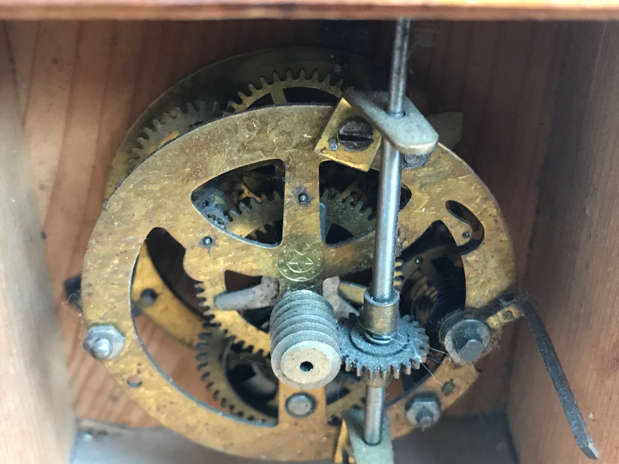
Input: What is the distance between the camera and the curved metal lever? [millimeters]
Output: 128 mm
